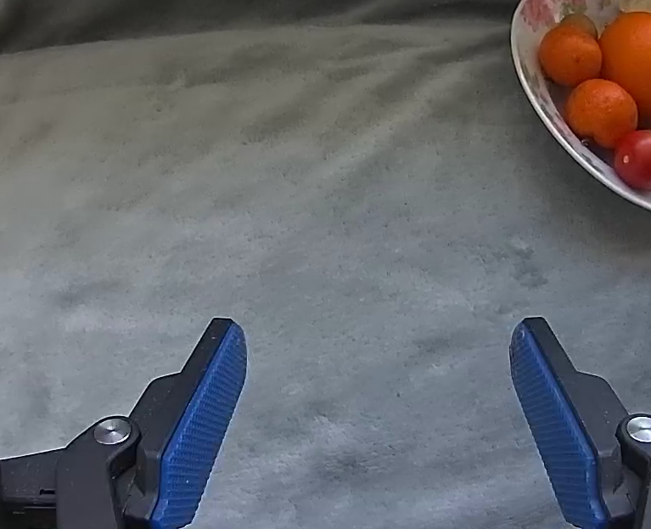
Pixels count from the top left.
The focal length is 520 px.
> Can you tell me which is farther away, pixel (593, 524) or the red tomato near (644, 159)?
The red tomato near (644, 159).
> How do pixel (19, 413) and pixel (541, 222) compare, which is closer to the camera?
Pixel (19, 413).
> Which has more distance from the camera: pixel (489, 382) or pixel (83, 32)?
Pixel (83, 32).
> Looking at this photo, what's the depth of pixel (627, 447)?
7.0 centimetres.
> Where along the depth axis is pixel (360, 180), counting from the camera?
25.1 centimetres.
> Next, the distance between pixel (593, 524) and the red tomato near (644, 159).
21.6 centimetres.
